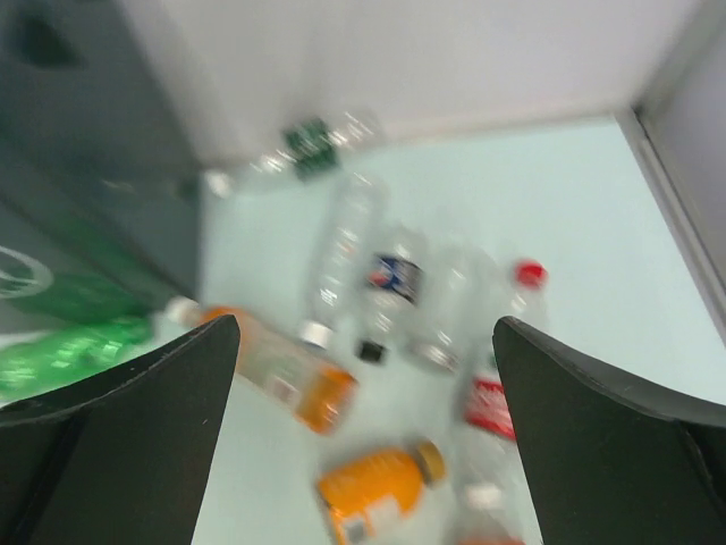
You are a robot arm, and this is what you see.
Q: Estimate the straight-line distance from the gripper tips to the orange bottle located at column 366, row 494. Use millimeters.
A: 279 mm
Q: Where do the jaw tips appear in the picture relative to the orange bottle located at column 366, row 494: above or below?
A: above
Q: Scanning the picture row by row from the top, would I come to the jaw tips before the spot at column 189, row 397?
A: yes
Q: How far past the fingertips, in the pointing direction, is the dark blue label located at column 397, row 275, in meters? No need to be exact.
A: 0.21 m
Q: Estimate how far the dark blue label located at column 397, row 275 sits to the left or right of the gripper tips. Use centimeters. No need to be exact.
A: 3 cm to the right
